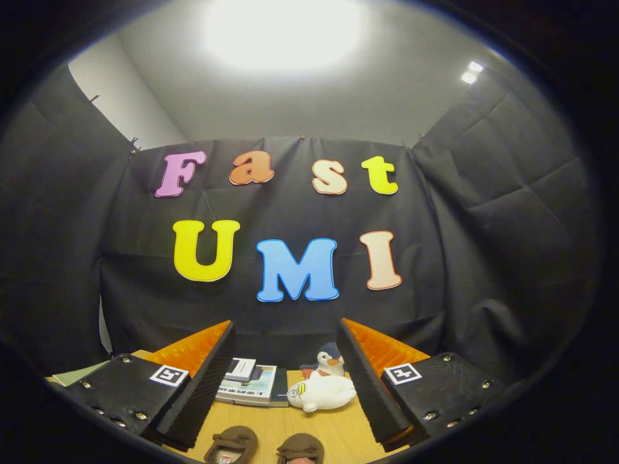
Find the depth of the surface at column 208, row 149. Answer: 106.0 cm
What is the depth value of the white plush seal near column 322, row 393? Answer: 39.3 cm
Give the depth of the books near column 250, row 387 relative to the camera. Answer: 43.8 cm
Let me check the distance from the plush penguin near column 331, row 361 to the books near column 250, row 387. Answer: 26.1 cm
